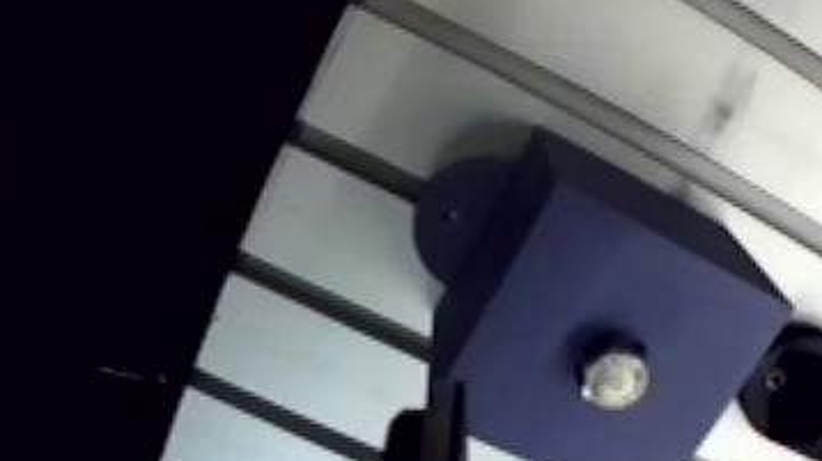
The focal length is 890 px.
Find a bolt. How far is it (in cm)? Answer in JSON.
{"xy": [614, 372], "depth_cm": 23.0}
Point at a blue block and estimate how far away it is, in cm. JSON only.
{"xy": [529, 283], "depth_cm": 22.4}
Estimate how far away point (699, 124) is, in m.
0.279
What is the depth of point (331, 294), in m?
0.306
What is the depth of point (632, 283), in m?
0.225
